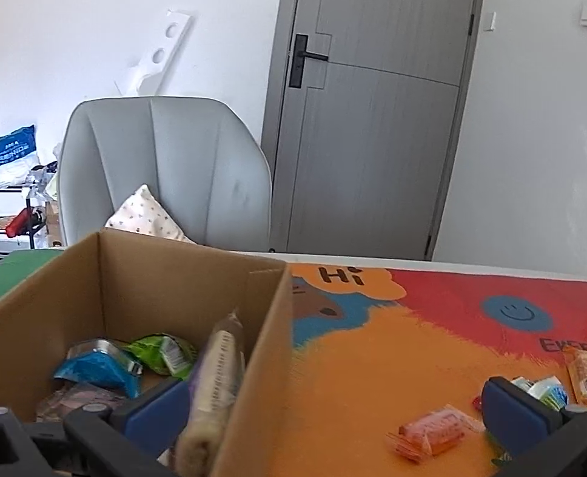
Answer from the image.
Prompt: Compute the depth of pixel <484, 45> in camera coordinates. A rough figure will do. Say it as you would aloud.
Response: One hundred sixty-seven centimetres.

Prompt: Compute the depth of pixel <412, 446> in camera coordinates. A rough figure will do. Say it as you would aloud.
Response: Twenty-six centimetres.

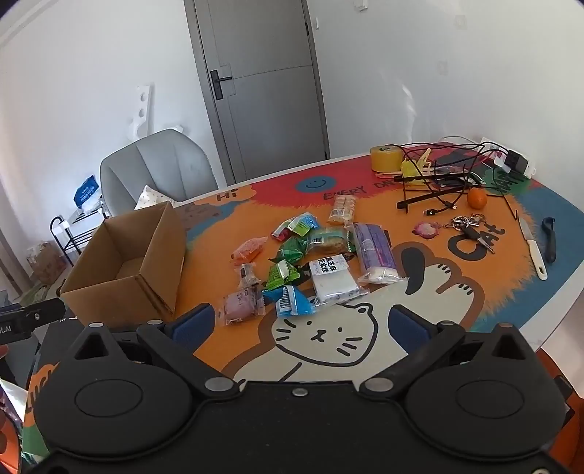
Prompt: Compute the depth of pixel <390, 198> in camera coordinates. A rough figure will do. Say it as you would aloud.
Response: Fifty-one centimetres.

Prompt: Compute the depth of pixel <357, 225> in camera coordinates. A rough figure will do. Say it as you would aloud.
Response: Forty centimetres.

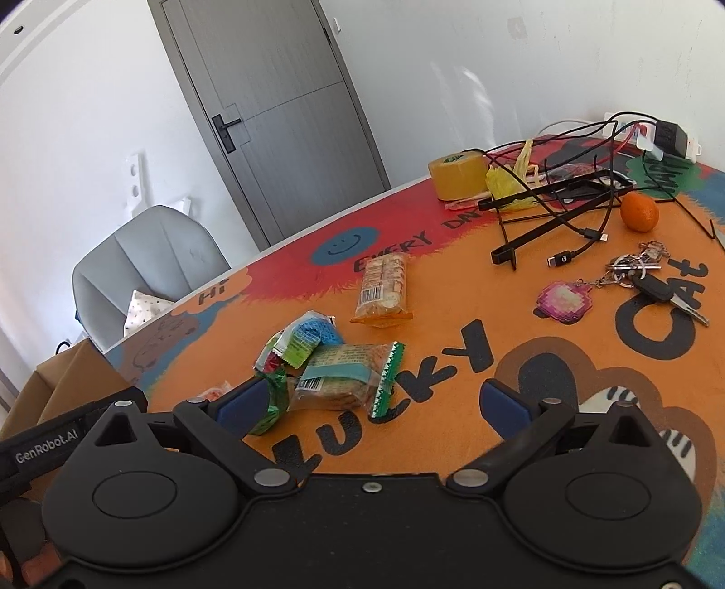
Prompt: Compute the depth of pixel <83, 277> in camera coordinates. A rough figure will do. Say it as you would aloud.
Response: Sixty-seven centimetres.

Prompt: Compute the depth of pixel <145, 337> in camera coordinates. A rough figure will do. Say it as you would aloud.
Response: Forty-four centimetres.

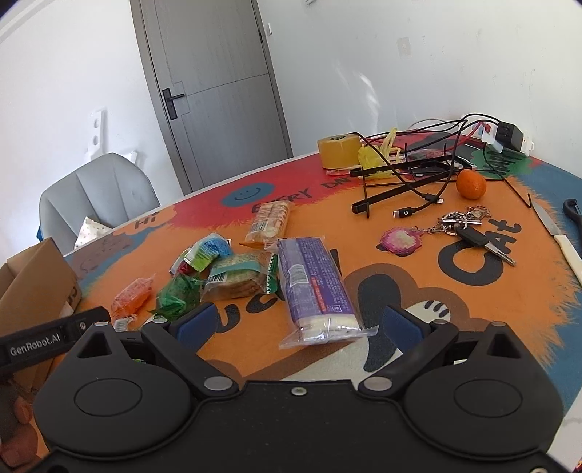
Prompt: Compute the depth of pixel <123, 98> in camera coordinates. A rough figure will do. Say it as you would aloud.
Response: One hundred thirty-four centimetres.

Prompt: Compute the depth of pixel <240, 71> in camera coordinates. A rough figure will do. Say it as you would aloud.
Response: One hundred fifty-seven centimetres.

